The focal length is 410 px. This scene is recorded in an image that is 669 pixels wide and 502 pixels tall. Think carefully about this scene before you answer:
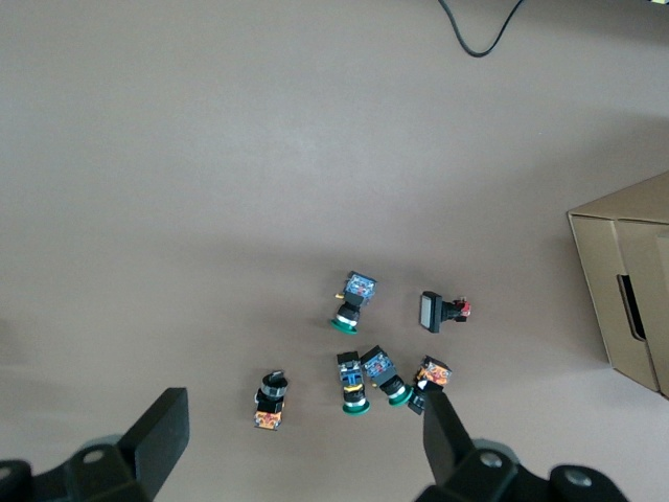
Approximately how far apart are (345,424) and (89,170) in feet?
1.590

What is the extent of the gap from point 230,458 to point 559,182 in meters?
0.602

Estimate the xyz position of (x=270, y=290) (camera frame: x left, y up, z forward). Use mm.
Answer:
(90, -51, 546)

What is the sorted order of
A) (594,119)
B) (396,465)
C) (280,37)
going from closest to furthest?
1. (280,37)
2. (594,119)
3. (396,465)

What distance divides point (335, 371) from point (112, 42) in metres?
0.511

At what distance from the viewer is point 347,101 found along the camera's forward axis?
51.7cm

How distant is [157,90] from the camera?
1.649ft

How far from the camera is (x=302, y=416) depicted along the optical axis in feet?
1.885

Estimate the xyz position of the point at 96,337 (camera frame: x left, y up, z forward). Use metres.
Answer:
(0.325, -0.114, 0.542)

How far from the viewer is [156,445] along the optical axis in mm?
123

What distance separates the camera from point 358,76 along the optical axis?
51.4cm

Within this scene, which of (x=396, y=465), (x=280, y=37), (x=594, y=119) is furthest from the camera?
(x=396, y=465)

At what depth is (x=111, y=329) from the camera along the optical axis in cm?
54.2

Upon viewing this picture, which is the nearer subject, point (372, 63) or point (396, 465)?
point (372, 63)

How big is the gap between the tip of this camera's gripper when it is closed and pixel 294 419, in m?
0.451

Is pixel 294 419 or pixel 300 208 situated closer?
pixel 300 208

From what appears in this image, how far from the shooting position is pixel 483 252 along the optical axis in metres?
0.555

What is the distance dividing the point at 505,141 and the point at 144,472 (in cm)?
54.7

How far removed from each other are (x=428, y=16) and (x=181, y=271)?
458mm

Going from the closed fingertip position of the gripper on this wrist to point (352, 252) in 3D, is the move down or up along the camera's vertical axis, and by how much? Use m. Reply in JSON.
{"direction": "up", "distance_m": 0.060}

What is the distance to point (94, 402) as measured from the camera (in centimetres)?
55.5

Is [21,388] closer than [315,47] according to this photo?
No

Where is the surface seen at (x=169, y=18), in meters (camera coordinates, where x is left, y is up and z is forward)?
(0.205, 0.288, 0.492)

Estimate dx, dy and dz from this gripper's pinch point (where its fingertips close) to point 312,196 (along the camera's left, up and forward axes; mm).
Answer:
(22, 134, 368)

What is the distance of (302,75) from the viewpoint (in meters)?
0.510

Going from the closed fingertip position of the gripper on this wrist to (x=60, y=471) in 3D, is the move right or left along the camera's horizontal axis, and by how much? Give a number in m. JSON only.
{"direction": "left", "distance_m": 0.062}

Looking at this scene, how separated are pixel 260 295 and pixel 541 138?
1.416 feet
